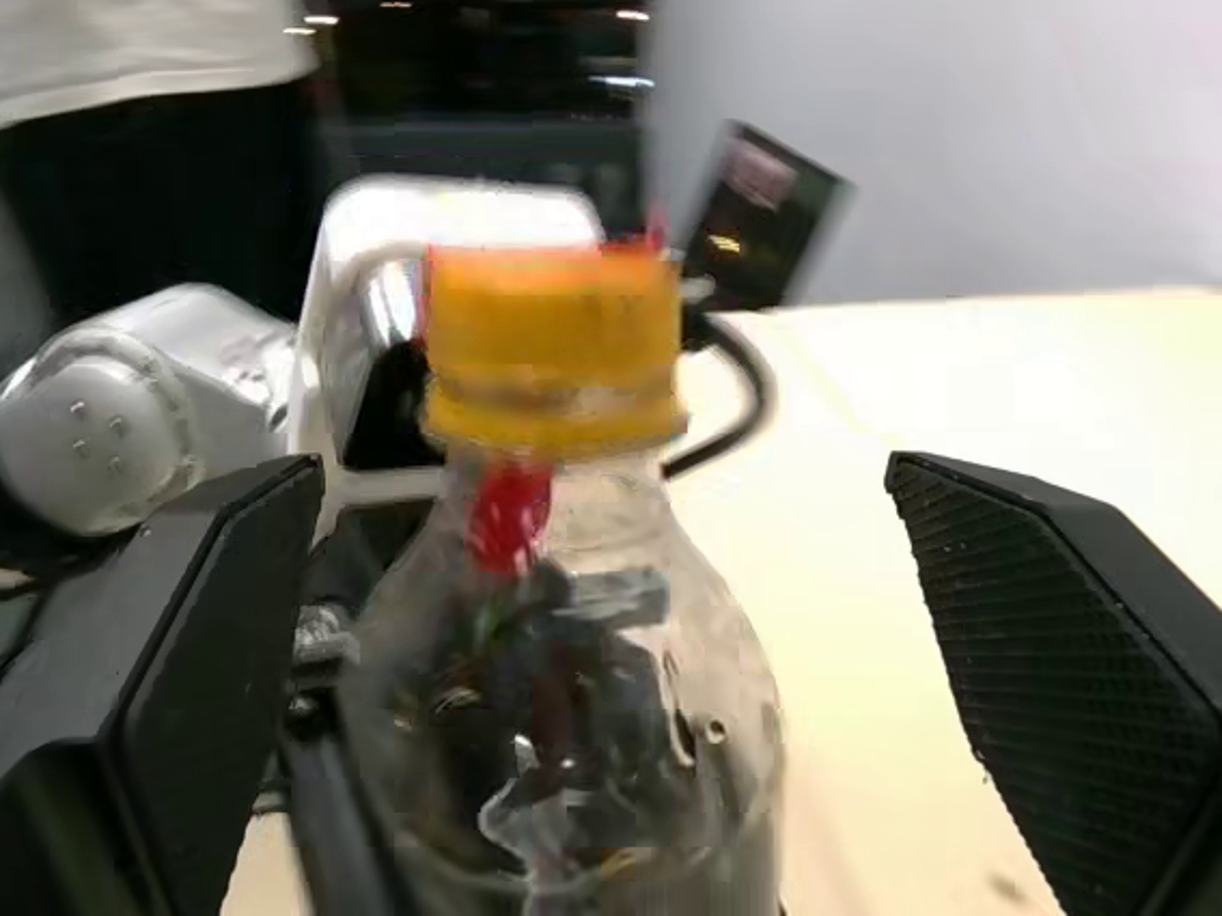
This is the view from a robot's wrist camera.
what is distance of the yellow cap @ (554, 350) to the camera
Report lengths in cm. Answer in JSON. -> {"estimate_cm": 7.7}
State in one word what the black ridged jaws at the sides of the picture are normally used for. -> Gripping
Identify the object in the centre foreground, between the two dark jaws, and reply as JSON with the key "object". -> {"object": "bottle"}
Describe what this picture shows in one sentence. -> A clear bottle with an orange-yellow cap stands between two black gripper jaws, with white robotic-looking equipment and a pale tabletop behind it.
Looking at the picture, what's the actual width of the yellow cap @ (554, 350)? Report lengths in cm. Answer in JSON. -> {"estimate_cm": 2.6}
